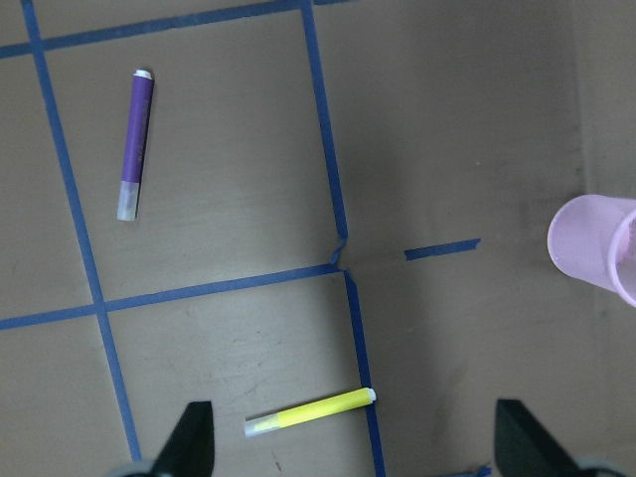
Query: Is it false that the pink cup sits right of the photo's centre?
Result: No
Query: In the camera view, which side of the pink cup, left or right, faces away from the gripper?
Result: Right
